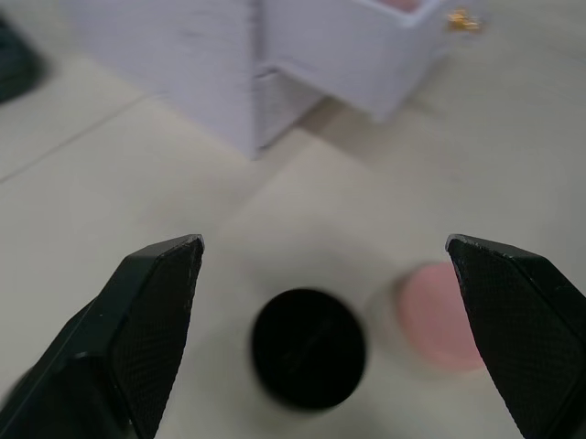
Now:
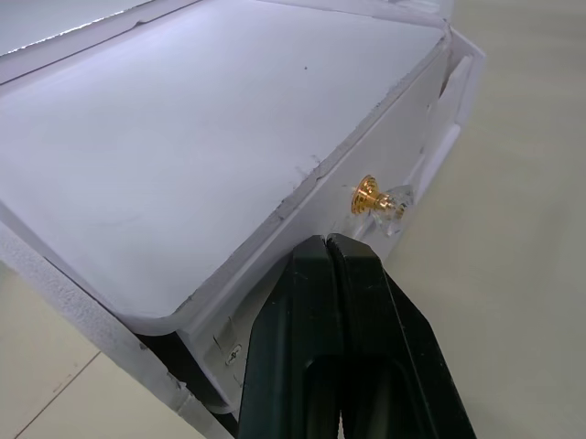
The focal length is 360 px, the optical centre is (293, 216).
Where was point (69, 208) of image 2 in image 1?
out of view
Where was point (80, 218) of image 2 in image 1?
out of view
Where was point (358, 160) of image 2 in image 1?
out of view
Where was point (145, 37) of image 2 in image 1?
out of view
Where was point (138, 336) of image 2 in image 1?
out of view
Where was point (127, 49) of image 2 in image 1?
out of view
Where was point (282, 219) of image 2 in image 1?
out of view
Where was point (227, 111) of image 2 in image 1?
out of view
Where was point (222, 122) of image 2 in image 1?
out of view
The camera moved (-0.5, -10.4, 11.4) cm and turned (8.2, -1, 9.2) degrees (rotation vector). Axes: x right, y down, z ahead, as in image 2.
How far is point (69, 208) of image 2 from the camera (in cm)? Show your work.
In image 1: out of view, so can't triangulate
Depth ≈ 8.8 cm
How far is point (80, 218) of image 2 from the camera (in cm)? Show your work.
In image 1: out of view, so can't triangulate
Depth ≈ 8.5 cm
